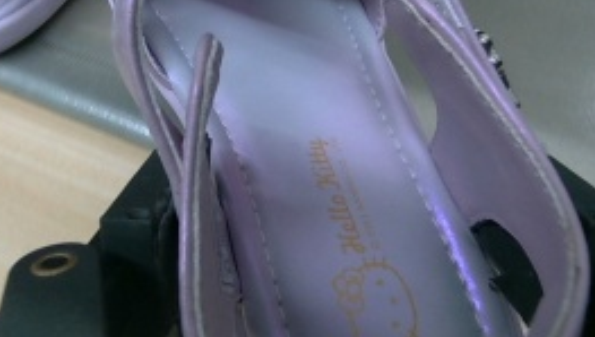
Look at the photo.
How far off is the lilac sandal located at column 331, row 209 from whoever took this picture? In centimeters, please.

8.8 centimeters.

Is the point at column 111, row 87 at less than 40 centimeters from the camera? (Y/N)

Y.

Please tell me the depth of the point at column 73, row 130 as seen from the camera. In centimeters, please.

17.7 centimeters.

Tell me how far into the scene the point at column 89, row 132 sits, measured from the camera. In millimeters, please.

176 millimeters.

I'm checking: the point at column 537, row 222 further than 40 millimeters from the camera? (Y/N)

Y.

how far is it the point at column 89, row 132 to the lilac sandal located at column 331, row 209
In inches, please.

4.8 inches.

